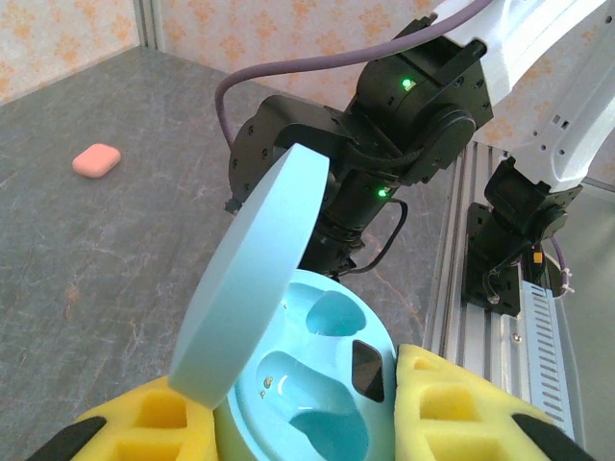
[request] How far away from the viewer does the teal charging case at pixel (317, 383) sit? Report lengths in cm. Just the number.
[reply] 7.9
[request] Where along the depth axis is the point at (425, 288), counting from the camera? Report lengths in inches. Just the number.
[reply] 18.4
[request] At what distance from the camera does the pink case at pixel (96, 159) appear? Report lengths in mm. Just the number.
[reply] 509
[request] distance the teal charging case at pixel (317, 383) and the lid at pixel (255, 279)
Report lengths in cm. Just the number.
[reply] 3.2
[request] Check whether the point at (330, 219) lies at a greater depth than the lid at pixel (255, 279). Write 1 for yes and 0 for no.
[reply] 1
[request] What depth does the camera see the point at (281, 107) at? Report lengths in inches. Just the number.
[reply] 8.8
